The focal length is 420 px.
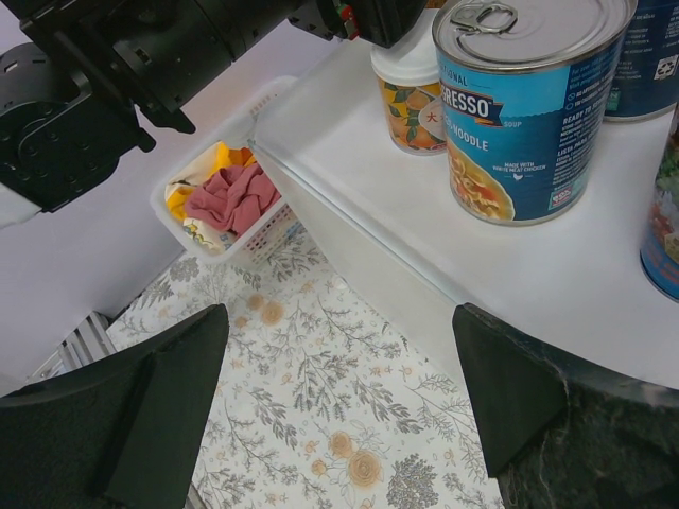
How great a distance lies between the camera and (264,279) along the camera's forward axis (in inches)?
26.88

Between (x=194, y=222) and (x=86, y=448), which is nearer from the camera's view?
(x=86, y=448)

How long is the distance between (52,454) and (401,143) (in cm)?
28.2

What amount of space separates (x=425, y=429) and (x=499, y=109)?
0.408 meters

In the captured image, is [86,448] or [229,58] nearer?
[86,448]

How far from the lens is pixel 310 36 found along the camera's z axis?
0.790 metres

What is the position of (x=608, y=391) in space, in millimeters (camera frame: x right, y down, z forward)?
(44, 22, 69)

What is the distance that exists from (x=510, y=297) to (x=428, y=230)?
6.8cm

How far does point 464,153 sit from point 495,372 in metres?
0.147

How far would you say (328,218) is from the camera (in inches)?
13.14

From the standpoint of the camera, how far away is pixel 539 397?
8.6 centimetres

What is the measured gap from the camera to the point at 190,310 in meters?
0.703

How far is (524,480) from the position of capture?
93mm

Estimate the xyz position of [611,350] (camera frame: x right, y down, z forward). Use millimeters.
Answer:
(131, 45, 201)

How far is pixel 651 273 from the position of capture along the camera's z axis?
0.684 ft

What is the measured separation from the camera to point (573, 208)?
0.247m

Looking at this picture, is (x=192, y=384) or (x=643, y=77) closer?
(x=192, y=384)

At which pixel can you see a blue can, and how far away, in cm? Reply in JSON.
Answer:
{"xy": [530, 106], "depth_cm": 18.2}
